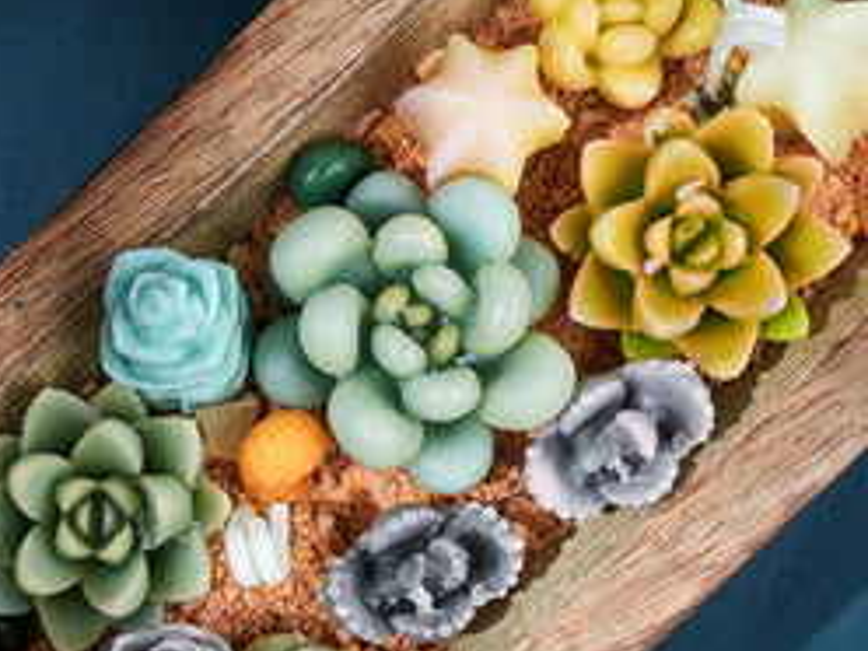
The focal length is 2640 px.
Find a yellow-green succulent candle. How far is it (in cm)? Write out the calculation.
Location: (698, 239)
Endpoints: (565, 250), (831, 229)
Apparent size = sqrt((831 - 565)^2 + (250 - 229)^2) = 267 px
Real size: about 4.6 cm
Distance from the camera = focal length * real size / apparent size = 2640 * 4.6 / 267 = 45.5 cm
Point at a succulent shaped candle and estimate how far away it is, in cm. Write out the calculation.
Location: (414, 327)
Endpoints: (320, 208), (502, 428)
Apparent size = sqrt((502 - 320)^2 + (428 - 208)^2) = 286 px
Real size: about 4.9 cm
Distance from the camera = focal length * real size / apparent size = 2640 * 4.9 / 286 = 45.2 cm
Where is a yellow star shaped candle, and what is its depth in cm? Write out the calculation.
Location: (481, 113)
Endpoints: (397, 110), (568, 120)
Apparent size = sqrt((568 - 397)^2 + (120 - 110)^2) = 171 px
Real size: about 3.0 cm
Distance from the camera = focal length * real size / apparent size = 2640 * 3.0 / 171 = 46.3 cm
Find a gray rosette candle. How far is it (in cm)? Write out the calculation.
Location: (421, 572)
Endpoints: (327, 607), (516, 540)
Apparent size = sqrt((516 - 327)^2 + (607 - 540)^2) = 201 px
Real size: about 3.5 cm
Distance from the camera = focal length * real size / apparent size = 2640 * 3.5 / 201 = 46.0 cm
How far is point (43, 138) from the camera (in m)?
0.565
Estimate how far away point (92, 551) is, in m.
0.443
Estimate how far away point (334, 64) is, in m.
0.467
